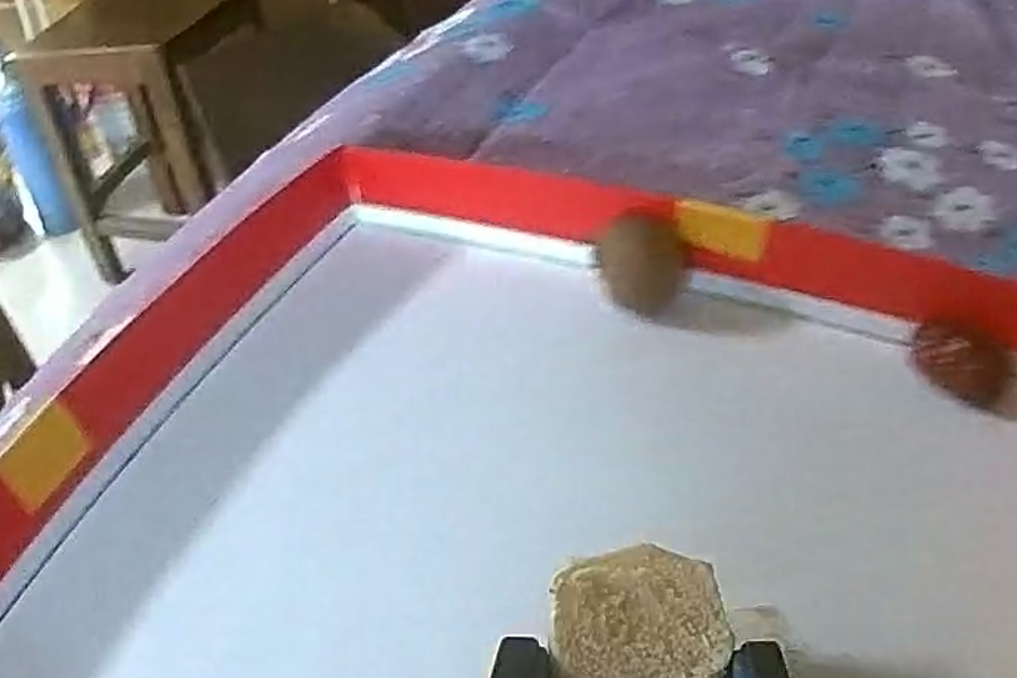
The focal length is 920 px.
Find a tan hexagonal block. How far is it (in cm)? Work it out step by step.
Location: (637, 628)
Edges: (549, 636), (733, 636)
Apparent size = 733 - 549 = 184 px
True size ≈ 2.4 cm
Distance from the camera = focal length · true size / apparent size = 920 · 2.4 / 184 = 12.0 cm
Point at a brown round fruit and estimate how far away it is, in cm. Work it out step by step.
Location: (641, 259)
Edges: (627, 215), (661, 318)
Apparent size = √((661 - 627)² + (318 - 215)²) = 108 px
True size ≈ 2.9 cm
Distance from the camera = focal length · true size / apparent size = 920 · 2.9 / 108 = 24.7 cm
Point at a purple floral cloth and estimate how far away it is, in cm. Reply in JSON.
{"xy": [794, 79], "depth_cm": 34.3}
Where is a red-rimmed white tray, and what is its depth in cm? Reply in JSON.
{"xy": [48, 452], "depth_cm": 18.5}
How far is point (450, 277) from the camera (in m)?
0.254
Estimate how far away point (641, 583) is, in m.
0.123
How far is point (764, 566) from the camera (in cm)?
19.1
